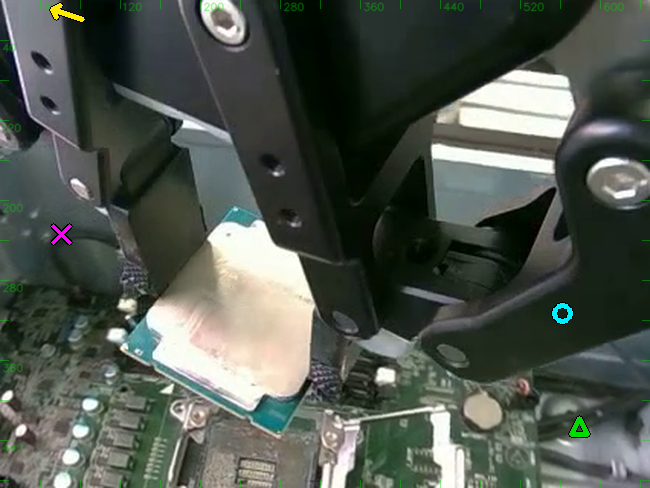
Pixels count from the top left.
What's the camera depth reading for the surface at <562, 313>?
8.4 centimetres
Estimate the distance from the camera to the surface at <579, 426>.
33.5 centimetres
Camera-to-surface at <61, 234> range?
31.2 centimetres
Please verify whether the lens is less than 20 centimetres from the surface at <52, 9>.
yes
